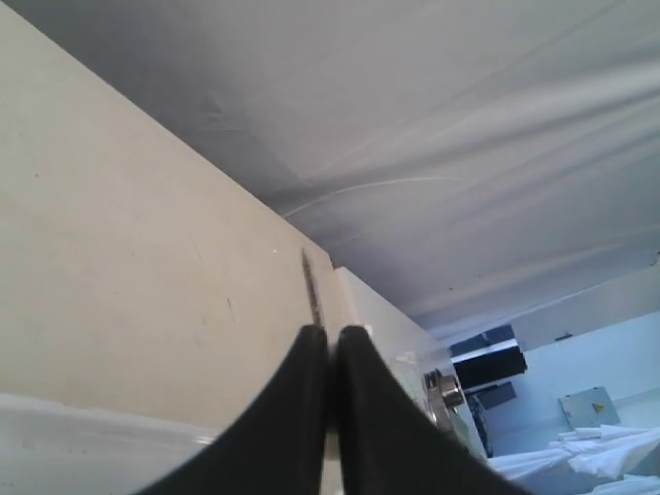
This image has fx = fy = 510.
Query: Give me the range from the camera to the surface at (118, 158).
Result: 43.6cm
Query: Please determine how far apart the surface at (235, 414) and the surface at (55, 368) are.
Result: 19.0cm
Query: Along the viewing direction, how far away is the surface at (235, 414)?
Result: 43.9cm
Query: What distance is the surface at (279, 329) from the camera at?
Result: 60.9cm
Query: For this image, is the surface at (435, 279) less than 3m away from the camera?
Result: yep
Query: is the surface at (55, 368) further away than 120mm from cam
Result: yep
